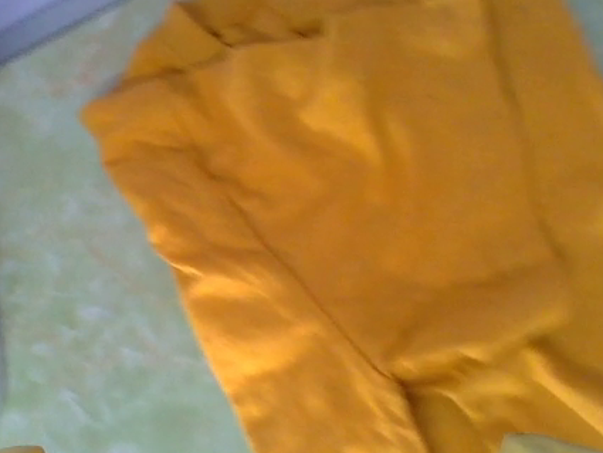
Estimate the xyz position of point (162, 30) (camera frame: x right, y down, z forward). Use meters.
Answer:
(-0.077, -0.109, 0.306)

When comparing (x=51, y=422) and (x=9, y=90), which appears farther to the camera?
(x=9, y=90)

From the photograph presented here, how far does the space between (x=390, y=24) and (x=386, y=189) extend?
0.248 ft

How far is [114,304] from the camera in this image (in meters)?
0.302

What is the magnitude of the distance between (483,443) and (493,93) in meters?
0.151

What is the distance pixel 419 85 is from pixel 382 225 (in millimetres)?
65

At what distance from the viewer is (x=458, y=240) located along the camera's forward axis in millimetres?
243

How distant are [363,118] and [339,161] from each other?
0.072ft

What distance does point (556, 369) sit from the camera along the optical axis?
0.224m

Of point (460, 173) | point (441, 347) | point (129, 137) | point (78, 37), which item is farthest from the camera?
point (78, 37)

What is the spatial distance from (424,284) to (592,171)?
0.268ft

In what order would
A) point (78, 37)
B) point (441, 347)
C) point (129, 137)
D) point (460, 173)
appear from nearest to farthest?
point (441, 347)
point (460, 173)
point (129, 137)
point (78, 37)

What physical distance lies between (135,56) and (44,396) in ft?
0.663

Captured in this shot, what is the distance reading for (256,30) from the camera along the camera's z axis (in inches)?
11.23

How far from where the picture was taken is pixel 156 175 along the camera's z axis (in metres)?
0.284

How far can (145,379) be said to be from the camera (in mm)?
289

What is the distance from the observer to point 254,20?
0.942 ft

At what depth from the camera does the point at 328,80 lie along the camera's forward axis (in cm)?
25.8

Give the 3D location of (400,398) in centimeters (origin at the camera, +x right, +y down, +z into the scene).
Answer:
(4.0, 7.0, 22.5)

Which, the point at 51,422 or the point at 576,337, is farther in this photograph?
the point at 51,422

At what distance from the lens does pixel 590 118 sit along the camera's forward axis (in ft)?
0.784

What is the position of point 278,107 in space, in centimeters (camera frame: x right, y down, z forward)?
(-1.1, -5.7, 27.0)

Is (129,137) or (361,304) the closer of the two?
(361,304)
